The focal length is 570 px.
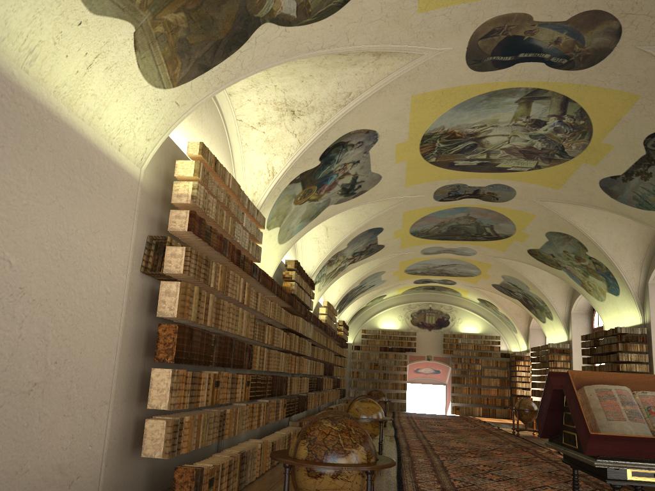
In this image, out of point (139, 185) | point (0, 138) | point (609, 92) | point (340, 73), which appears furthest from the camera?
point (609, 92)

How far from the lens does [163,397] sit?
696 centimetres

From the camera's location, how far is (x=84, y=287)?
5883 mm

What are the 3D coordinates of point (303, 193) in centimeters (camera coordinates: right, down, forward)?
(-55, -146, 1305)

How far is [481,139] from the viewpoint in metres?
13.5

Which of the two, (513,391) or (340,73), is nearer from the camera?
(340,73)

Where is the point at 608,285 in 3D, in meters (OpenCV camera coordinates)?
(9.58, 0.98, 19.33)

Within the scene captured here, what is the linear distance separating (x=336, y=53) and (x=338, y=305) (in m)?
19.9

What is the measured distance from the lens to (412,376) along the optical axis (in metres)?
37.5

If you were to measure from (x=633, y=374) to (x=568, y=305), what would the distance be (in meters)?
21.7

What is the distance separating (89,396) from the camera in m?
6.06

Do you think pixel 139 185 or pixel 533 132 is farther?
pixel 533 132

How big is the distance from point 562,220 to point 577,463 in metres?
13.1

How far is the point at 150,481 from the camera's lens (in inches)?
311

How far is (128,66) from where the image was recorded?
6.06 meters

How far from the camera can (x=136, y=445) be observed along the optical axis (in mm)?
7429

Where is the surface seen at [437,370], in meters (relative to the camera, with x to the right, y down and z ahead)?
(7.07, 7.29, 36.36)

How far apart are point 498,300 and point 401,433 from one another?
15575mm

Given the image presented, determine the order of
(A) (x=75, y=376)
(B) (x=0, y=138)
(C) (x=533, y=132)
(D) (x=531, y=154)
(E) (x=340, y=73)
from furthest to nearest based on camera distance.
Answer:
(D) (x=531, y=154)
(C) (x=533, y=132)
(E) (x=340, y=73)
(A) (x=75, y=376)
(B) (x=0, y=138)

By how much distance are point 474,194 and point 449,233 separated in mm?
4660

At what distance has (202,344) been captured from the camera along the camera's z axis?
25.8 ft

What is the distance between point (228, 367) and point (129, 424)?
86.2 inches

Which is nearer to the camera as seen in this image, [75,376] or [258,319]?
[75,376]
